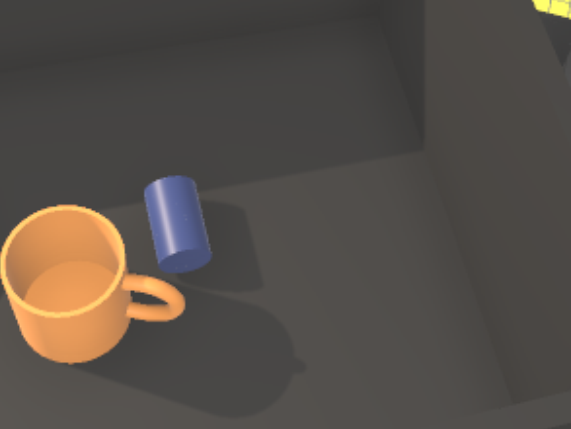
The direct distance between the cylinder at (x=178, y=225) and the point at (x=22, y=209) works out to twelve centimetres.
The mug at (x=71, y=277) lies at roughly seventy-four centimetres from the camera.
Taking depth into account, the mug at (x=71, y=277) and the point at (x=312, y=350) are seventeen centimetres apart.
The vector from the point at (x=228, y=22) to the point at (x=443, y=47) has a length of eighteen centimetres.
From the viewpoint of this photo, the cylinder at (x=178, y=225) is seventy-three centimetres away.
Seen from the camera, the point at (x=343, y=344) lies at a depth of seventy-three centimetres.
